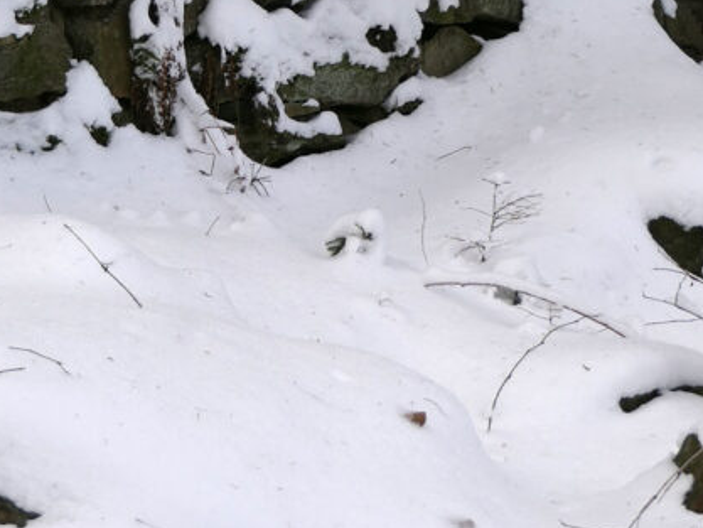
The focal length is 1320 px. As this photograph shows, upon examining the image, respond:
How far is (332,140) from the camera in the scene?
23.6 feet

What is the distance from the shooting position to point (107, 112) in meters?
6.31

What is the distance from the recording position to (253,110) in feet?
22.6

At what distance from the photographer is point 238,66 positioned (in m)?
6.80

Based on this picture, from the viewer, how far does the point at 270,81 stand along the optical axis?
22.7 ft

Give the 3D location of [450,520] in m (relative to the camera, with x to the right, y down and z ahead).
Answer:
(0.24, 0.63, 3.41)

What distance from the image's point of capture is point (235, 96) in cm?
682

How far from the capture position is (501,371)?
463cm

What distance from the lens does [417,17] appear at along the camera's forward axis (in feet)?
24.7

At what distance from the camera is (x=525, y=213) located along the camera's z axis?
6597 millimetres

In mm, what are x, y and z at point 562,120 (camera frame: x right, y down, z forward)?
(1158, -800, 7429)

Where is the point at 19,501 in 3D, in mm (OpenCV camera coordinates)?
(-773, 553, 3068)
